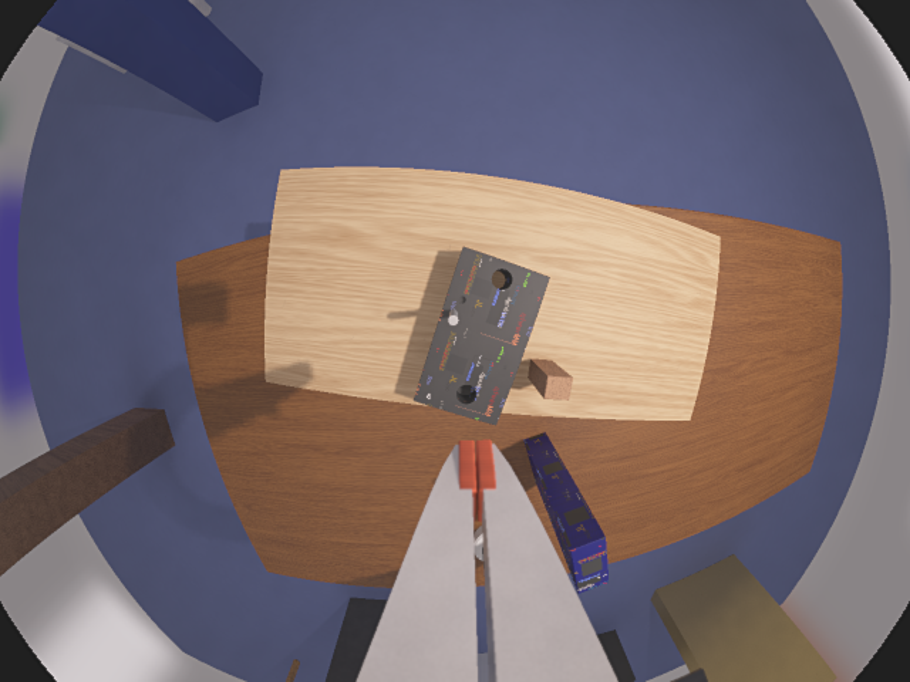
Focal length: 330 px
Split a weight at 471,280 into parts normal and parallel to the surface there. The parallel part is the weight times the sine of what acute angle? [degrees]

0 degrees.

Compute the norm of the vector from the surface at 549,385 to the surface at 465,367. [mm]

91 mm.

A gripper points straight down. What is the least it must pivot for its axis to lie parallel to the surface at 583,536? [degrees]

1 degree.

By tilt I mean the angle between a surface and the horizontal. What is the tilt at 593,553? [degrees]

0 degrees.

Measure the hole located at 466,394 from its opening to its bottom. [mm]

30 mm.

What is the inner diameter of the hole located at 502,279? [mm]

22 mm.

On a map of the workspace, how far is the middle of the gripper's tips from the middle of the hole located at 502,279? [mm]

87 mm.

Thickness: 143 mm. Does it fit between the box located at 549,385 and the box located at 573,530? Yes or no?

No.

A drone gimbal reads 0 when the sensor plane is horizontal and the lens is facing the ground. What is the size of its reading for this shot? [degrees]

10 degrees.

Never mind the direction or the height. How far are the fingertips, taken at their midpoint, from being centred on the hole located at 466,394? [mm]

48 mm.

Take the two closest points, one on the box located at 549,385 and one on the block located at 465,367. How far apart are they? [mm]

24 mm.

